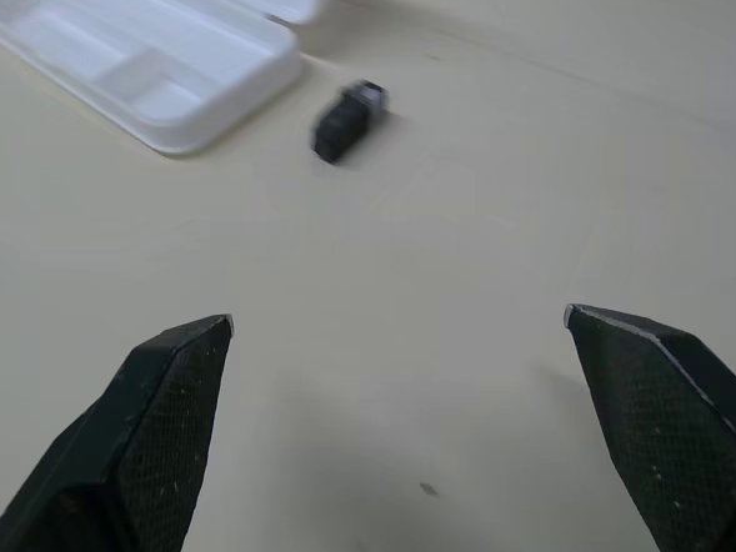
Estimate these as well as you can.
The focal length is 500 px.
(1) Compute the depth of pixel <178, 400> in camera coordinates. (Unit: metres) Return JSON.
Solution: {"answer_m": 0.072}
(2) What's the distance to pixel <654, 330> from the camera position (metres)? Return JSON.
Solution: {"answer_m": 0.078}
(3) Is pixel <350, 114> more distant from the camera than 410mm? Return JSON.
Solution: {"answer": false}
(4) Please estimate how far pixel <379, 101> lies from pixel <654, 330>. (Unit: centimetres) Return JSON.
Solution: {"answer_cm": 16.1}
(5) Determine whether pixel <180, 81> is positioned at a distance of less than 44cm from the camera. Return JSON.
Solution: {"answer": true}
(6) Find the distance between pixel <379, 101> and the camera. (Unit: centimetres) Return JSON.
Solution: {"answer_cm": 21.0}
